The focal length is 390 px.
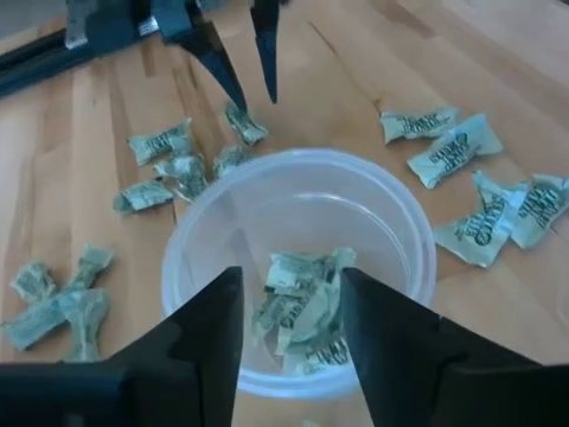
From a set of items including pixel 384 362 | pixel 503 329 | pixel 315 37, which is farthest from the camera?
pixel 315 37

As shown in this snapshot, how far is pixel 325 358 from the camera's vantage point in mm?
195

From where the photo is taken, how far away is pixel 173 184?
0.300 meters

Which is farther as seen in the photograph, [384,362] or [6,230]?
[6,230]

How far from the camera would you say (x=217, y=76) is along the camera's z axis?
0.920 feet

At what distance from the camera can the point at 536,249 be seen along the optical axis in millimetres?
220

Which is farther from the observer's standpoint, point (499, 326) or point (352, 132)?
point (352, 132)

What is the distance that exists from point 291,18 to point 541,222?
31.8 cm

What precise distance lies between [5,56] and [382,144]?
0.505 metres

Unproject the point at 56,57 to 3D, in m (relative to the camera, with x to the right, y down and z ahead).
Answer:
(-0.279, -0.191, 0.449)

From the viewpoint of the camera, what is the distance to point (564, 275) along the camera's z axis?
8.22 inches

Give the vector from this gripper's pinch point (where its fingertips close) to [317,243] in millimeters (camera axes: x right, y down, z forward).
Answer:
(16, -2, 116)

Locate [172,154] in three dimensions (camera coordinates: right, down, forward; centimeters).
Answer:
(-9.3, -4.9, 31.4)

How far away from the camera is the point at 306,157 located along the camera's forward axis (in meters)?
0.193

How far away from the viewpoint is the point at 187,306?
0.079m

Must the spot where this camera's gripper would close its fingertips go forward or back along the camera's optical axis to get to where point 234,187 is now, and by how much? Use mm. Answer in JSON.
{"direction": "forward", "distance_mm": 85}

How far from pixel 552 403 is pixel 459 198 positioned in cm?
22.5

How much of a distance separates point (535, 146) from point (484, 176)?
6.1 centimetres

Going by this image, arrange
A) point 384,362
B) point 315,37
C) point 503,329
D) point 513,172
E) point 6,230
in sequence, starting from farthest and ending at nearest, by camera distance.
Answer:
point 315,37
point 6,230
point 513,172
point 503,329
point 384,362

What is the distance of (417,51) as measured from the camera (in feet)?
1.113

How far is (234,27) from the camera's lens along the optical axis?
1.402ft

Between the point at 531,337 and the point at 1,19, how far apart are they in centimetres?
390.8

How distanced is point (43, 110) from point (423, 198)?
0.408 meters

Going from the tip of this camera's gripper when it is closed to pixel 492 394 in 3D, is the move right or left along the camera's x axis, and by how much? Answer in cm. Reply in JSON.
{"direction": "right", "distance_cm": 2.3}

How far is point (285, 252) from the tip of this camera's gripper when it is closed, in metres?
0.118

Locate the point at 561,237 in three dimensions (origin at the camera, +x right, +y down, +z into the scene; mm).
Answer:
(152, 13, 221)
